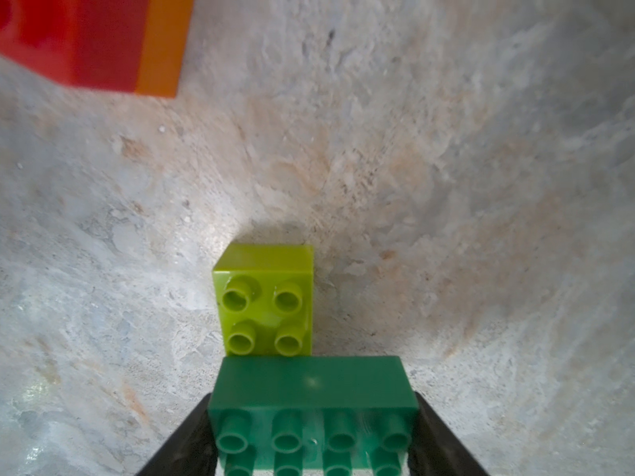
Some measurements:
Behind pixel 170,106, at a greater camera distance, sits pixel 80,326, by 3.0 cm.
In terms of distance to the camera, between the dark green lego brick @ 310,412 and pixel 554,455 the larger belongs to pixel 554,455.
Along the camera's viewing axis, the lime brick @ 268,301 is 8.3 cm out.
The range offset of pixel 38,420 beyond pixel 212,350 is 2.0 cm.
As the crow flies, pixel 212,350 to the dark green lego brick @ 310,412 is 6.4 cm.
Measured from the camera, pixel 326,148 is 8.9 cm away.
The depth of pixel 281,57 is 8.0 cm.
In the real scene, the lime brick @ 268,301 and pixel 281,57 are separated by 6.8 cm, point to point.
